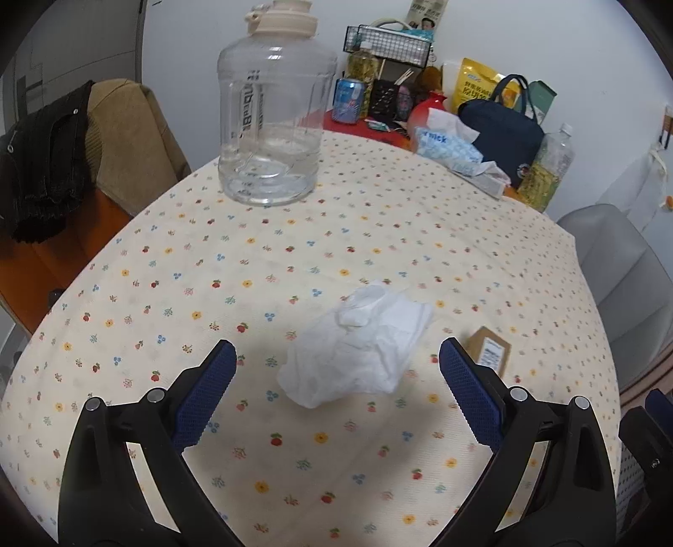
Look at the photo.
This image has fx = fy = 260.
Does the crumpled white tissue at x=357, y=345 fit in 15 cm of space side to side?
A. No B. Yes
B. Yes
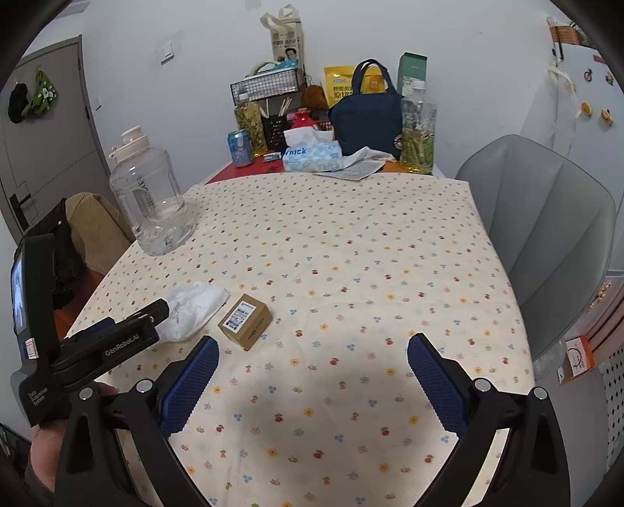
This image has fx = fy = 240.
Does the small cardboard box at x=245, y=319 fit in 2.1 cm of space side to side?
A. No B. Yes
A. No
